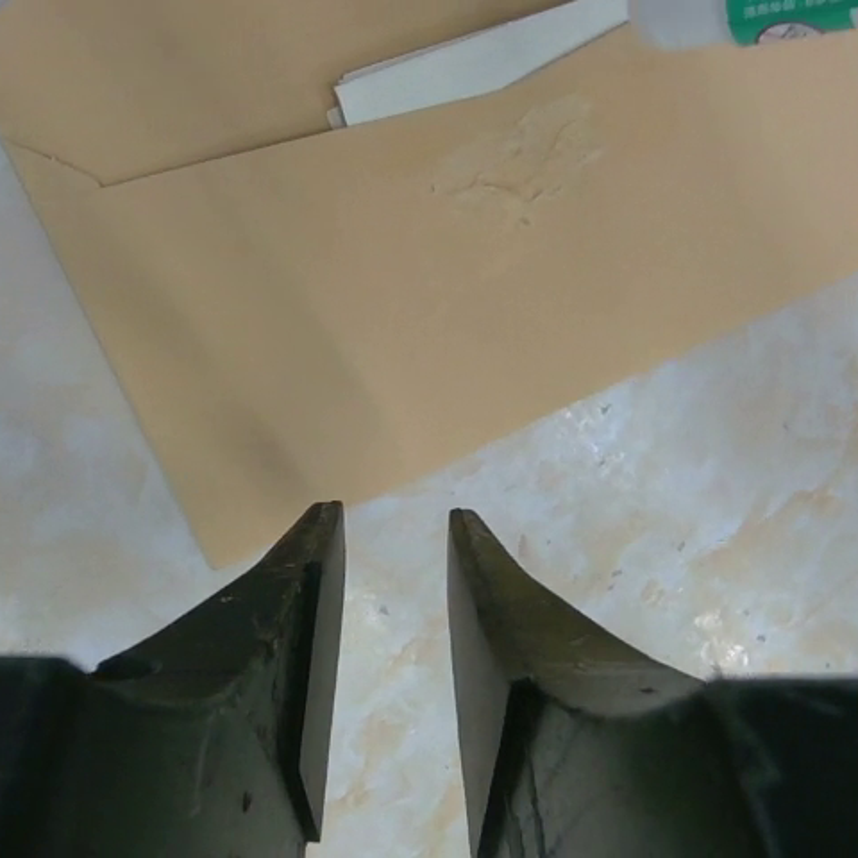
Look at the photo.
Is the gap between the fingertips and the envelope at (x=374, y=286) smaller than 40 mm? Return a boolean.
false

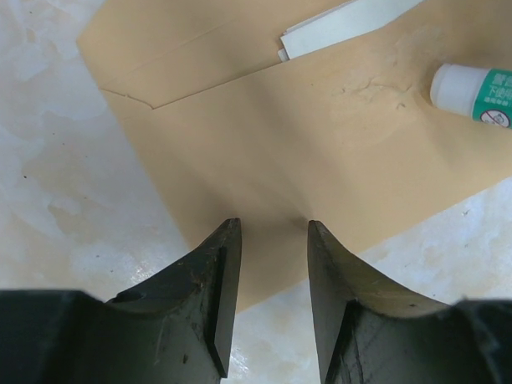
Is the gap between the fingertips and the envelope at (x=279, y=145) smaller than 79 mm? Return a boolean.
true

